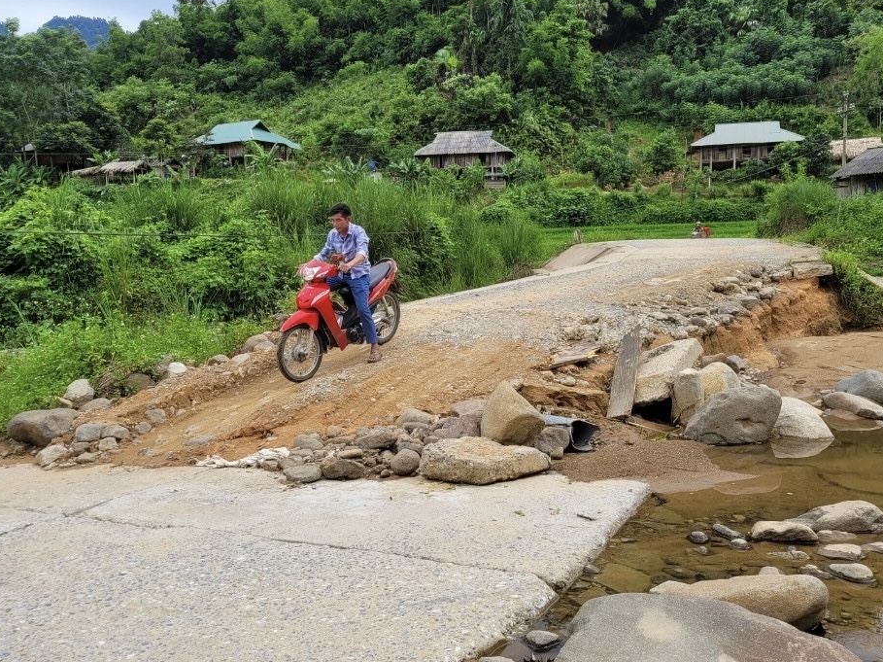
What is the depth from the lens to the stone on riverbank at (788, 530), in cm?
380.7
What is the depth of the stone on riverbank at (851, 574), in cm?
335.7
